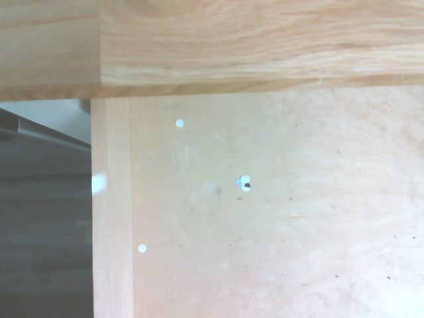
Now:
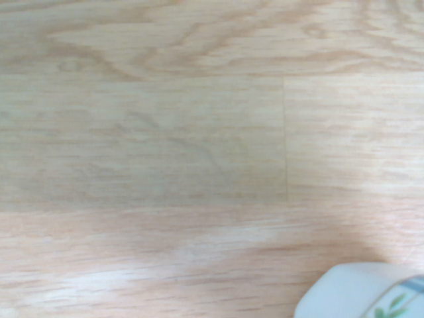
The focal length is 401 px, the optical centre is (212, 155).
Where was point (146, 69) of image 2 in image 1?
out of view
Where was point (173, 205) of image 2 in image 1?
out of view
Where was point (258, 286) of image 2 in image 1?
out of view
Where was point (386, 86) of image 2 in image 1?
out of view
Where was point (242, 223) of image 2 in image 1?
out of view
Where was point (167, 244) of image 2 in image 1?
out of view
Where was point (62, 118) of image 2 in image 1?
out of view
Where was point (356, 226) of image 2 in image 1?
out of view
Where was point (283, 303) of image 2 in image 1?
out of view
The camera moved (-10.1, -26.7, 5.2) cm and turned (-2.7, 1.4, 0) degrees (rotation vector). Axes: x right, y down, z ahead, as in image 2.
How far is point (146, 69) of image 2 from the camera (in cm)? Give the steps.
Match in image 1: out of view, so can't triangulate
Depth by eye ~ 15.9 cm
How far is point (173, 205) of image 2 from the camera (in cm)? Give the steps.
Match in image 1: out of view, so can't triangulate
Depth by eye ~ 15.9 cm
